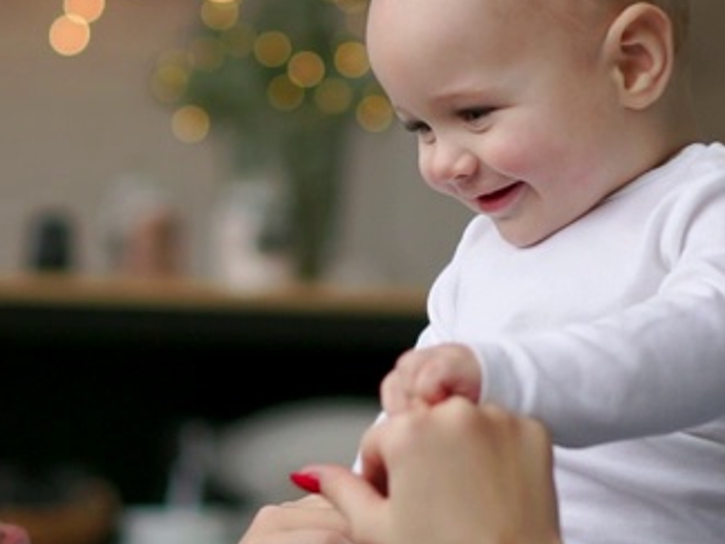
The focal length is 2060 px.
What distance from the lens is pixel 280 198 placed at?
4499 mm

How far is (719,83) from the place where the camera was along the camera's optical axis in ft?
17.3

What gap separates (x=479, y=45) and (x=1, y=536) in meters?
0.34

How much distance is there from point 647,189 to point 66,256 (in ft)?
11.8

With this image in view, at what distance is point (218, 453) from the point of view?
4608 millimetres

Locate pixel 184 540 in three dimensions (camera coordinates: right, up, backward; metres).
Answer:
(-0.34, -0.51, -3.93)

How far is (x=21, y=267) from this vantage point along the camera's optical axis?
5258 millimetres

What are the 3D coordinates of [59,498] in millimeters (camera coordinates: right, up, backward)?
(-596, -445, -4029)

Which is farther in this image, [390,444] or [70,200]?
[70,200]

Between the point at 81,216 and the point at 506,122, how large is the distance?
4437mm

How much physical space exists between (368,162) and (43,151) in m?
0.88

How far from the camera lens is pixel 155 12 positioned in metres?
5.45

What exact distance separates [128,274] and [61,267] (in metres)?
0.26

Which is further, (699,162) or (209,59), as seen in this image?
(209,59)

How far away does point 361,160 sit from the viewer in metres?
5.56

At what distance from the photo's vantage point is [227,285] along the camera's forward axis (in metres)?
4.45

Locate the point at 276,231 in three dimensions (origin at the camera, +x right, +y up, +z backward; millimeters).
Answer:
(-186, 87, -4445)

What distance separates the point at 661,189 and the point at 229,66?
3703 mm

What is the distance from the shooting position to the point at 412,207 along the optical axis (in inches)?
219

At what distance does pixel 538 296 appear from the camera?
0.99 m

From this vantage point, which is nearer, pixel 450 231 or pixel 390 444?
pixel 390 444

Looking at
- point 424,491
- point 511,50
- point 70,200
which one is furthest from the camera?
point 70,200

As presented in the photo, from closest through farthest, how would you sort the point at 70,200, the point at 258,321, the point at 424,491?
the point at 424,491 → the point at 258,321 → the point at 70,200
